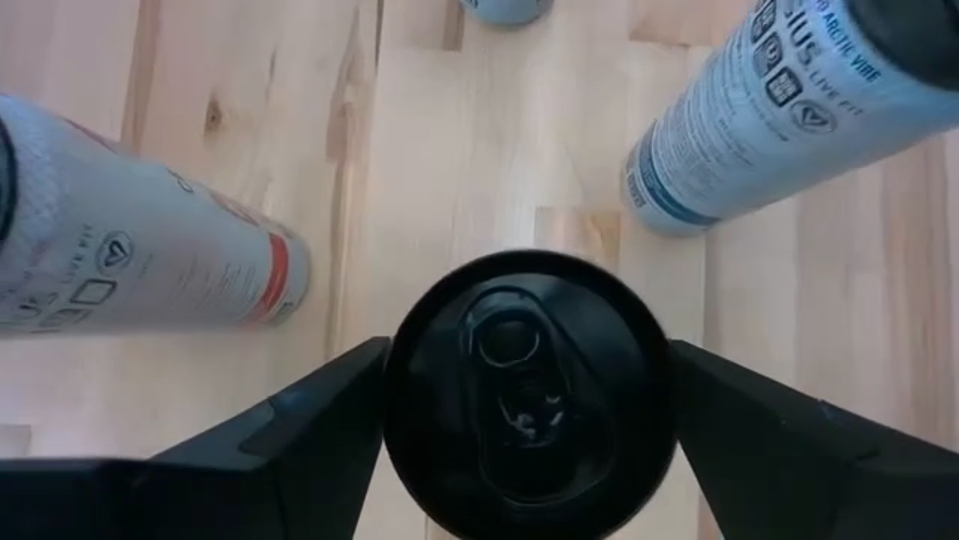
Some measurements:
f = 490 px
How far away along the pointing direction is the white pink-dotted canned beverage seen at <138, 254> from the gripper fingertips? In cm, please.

1.8 centimetres.

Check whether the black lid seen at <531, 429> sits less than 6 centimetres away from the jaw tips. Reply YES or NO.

YES.

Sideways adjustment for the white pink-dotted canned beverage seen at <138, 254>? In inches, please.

3.8 inches to the left.

